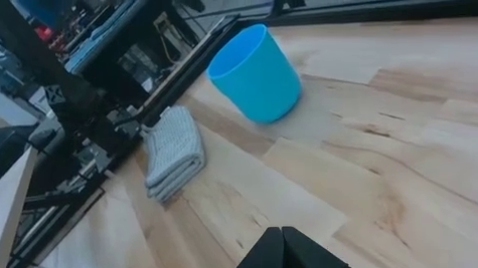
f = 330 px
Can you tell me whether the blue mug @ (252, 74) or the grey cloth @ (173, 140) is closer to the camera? The blue mug.
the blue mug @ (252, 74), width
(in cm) Around 7.9 centimeters.
